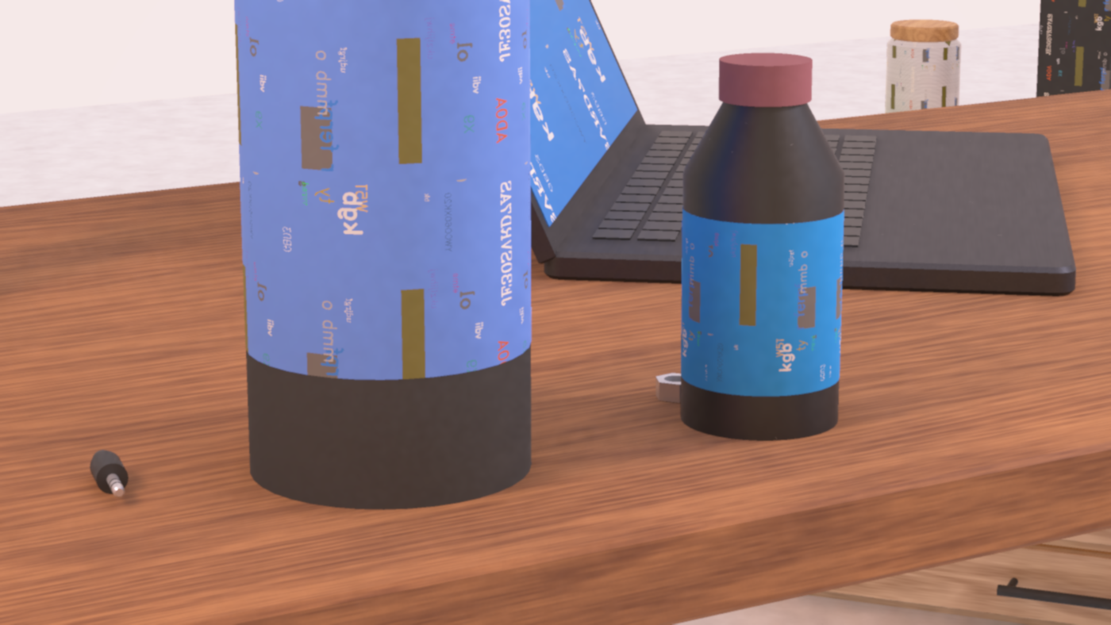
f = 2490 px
Operator: Does the laptop seen at (893,186) appear deeper in the image than the bottle seen at (762,259)?
a) Yes b) No
Robot: a
Operator: Do you think point (531,163) or point (465,122) is closer to the camera?
a) point (531,163) b) point (465,122)
Robot: b
Operator: Is point (325,484) more than 320 millimetres from where the picture was taken?
a) Yes b) No
Robot: a
Operator: What's the depth to the plug seen at (109,473)?
a) 487 millimetres b) 751 millimetres
Robot: b
Operator: By how much does the camera's distance to point (624,68) exceed its distance to point (803,122)?
a) 11434 millimetres b) 2497 millimetres c) 1167 millimetres d) 5343 millimetres
Robot: d
